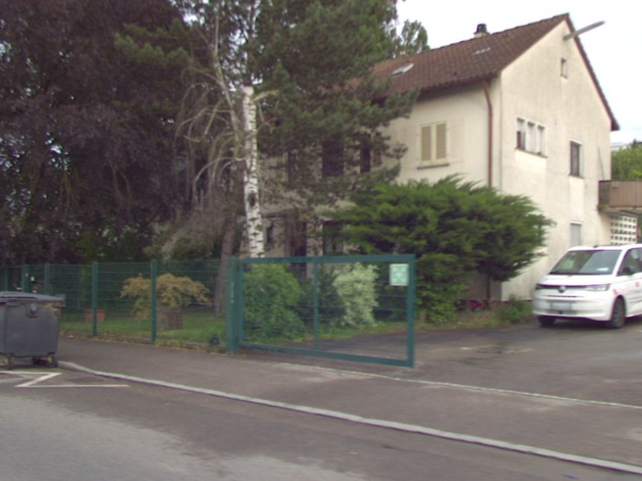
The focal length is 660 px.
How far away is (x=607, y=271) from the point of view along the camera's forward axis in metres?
14.9

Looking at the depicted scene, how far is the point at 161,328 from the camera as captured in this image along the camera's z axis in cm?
1555

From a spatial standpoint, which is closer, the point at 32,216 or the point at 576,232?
the point at 32,216

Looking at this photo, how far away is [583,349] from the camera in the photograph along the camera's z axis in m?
11.3

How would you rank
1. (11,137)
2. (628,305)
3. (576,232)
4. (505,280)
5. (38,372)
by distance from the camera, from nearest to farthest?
1. (38,372)
2. (628,305)
3. (505,280)
4. (11,137)
5. (576,232)

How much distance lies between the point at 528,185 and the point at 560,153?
2609 millimetres

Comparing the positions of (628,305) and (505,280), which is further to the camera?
(505,280)

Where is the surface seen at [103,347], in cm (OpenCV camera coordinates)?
(-445, 216, 1377)

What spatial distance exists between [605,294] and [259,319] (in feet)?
24.6

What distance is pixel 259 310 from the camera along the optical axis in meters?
12.9

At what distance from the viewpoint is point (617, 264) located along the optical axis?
1609cm

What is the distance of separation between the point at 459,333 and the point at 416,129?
8595mm

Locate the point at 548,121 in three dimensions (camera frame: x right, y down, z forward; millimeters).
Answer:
(7297, -3693, 21069)

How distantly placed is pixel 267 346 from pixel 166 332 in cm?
466

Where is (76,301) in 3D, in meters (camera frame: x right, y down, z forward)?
(-8.03, 1.96, 22.15)

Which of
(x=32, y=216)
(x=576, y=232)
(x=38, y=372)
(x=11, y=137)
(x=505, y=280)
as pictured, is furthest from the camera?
(x=576, y=232)

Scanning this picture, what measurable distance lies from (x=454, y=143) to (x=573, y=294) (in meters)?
6.83

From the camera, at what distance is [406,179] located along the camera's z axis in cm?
1726

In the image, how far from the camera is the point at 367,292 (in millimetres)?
14301

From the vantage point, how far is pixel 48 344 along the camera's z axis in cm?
1179

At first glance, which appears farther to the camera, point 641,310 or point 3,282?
point 3,282

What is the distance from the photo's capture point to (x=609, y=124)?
2487cm

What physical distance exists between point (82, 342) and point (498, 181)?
38.2 feet
